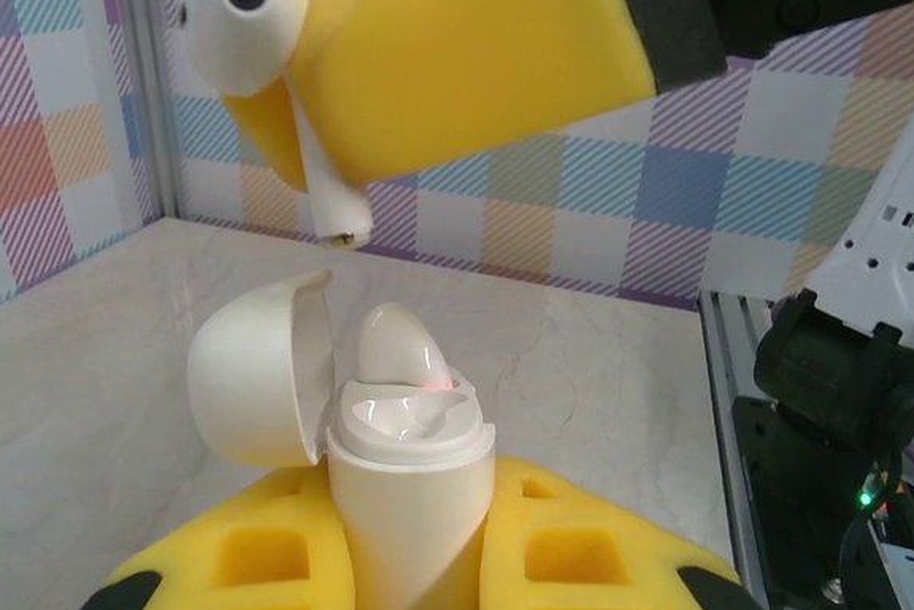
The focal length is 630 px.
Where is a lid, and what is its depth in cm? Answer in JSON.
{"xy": [259, 359], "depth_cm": 6.7}
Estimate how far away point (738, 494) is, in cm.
44.5
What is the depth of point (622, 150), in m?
0.697
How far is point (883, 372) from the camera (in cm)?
34.7
